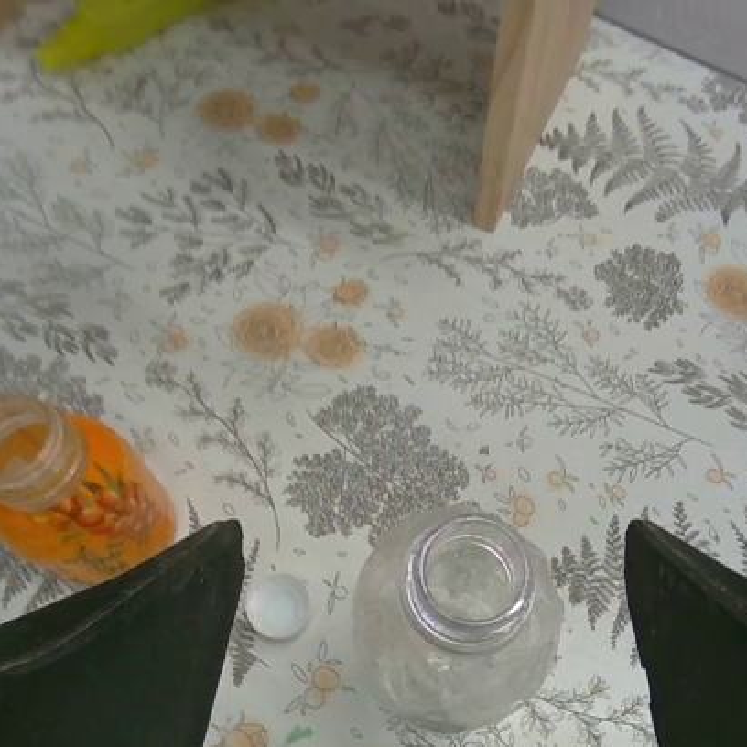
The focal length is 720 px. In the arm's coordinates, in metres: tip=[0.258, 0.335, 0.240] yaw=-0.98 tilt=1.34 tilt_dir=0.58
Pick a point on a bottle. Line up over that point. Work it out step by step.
Bottle: pixel (68, 495)
Spot straight below the gripper: (425, 692)
Offset right in the picture ~ -0.137 m
Offset up in the picture ~ 0.057 m
Picture right, in the arm's axes = (cos(yaw), sin(yaw)) = (cos(-0.98), sin(-0.98)) = (0.557, -0.830)
Picture up, in the arm's axes = (-sin(yaw), cos(yaw)) = (0.830, 0.557)
Move = offset right * picture right + offset up * picture up = -0.137 * (0.557, -0.830) + 0.057 * (0.830, 0.557) = (-0.029, 0.145) m
Goal = tip + move = (0.258, 0.335) + (-0.029, 0.145) = (0.229, 0.480) m
Distance to move = sqrt((-0.029)**2 + 0.145**2) = 0.148 m
Already lined up (within 0.02 m)? 0.148 >= 0.02, so no
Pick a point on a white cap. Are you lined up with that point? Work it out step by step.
White cap: pixel (277, 595)
Spot straight below the gripper: (425, 692)
Offset right in the picture ~ -0.073 m
Offset up in the picture ~ 0.044 m
Picture right, in the arm's axes = (cos(yaw), sin(yaw)) = (cos(-0.98), sin(-0.98)) = (0.557, -0.830)
Picture up, in the arm's axes = (-sin(yaw), cos(yaw)) = (0.830, 0.557)
Move = offset right * picture right + offset up * picture up = -0.073 * (0.557, -0.830) + 0.044 * (0.830, 0.557) = (-0.004, 0.085) m
Goal = tip + move = (0.258, 0.335) + (-0.004, 0.085) = (0.254, 0.420) m
Distance to move = sqrt((-0.004)**2 + 0.085**2) = 0.085 m
Lined up (within 0.02 m)? 0.085 >= 0.02, so no
